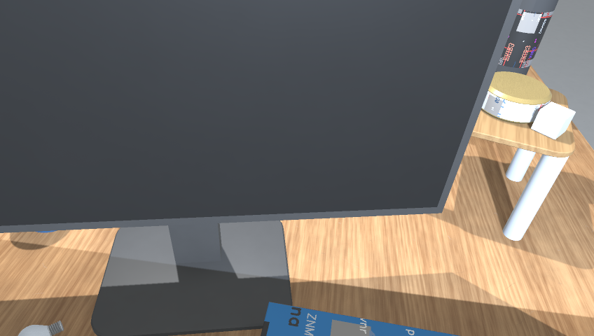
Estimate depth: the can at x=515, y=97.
516 mm
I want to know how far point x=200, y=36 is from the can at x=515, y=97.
392 mm
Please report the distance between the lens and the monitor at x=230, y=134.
394 mm
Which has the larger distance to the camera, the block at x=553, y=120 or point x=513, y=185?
point x=513, y=185
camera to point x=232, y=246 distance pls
541 mm
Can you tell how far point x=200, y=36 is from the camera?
332 mm
